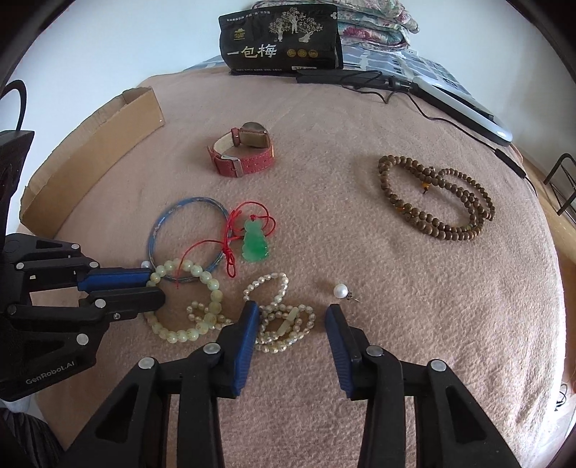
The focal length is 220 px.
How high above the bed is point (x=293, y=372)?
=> 0.0 centimeters
